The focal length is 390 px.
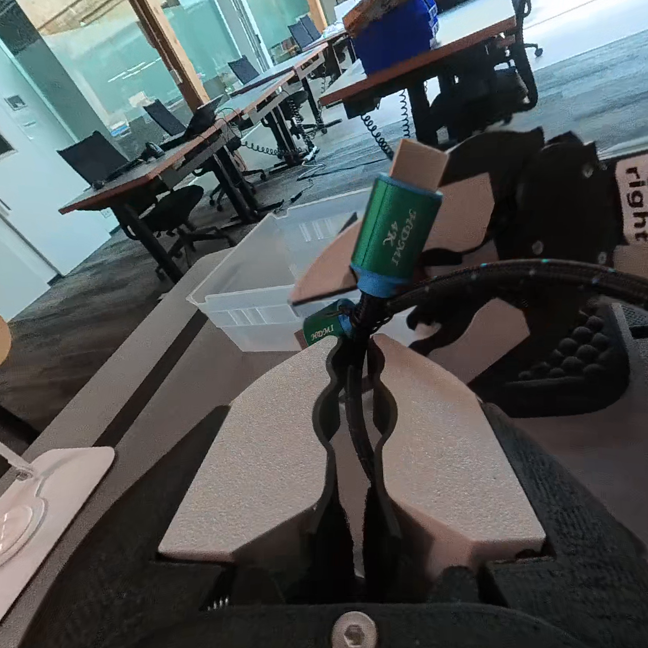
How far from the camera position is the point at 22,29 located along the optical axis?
15.406ft

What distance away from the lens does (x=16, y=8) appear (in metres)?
4.58

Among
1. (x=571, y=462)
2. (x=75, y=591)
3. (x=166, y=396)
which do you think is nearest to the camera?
(x=75, y=591)

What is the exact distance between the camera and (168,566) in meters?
0.06

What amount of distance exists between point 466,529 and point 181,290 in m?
0.84

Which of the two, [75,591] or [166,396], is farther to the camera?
[166,396]

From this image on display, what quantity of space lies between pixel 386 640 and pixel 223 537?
0.03 metres

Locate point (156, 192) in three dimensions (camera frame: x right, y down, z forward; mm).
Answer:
(-942, -719, 2444)

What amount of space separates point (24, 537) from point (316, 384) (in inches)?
19.42

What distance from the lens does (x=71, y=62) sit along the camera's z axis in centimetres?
488.4

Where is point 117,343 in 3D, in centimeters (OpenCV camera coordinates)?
(-133.6, 16.1, 269.2)

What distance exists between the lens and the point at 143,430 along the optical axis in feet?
1.64

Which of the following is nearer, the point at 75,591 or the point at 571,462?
the point at 75,591

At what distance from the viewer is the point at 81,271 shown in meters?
4.69

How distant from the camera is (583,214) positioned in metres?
0.17

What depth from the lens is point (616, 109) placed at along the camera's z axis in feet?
7.61

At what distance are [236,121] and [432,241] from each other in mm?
3495

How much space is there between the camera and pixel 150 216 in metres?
3.02

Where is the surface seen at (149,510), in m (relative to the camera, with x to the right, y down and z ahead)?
(-0.031, 0.034, 0.069)

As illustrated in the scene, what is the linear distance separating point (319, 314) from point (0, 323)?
0.48 metres

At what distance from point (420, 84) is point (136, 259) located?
3.39 metres

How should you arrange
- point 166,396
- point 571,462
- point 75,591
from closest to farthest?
point 75,591, point 571,462, point 166,396
